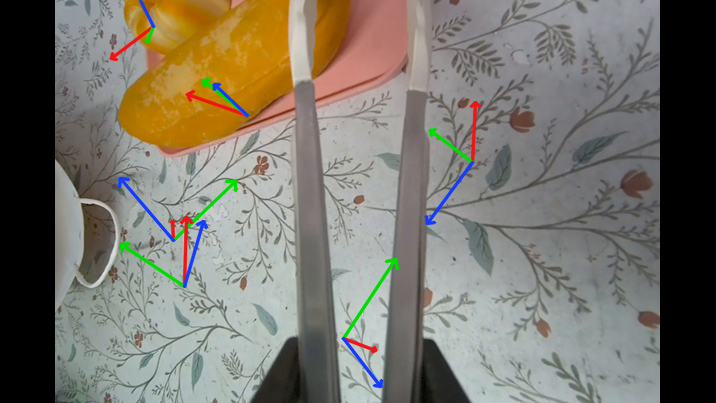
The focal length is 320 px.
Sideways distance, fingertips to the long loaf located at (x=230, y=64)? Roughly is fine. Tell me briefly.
Maybe 80mm to the left.
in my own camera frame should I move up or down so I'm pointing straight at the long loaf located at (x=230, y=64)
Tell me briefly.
Up from the camera's view.
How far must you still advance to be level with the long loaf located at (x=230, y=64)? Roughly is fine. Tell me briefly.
Something like 147mm.
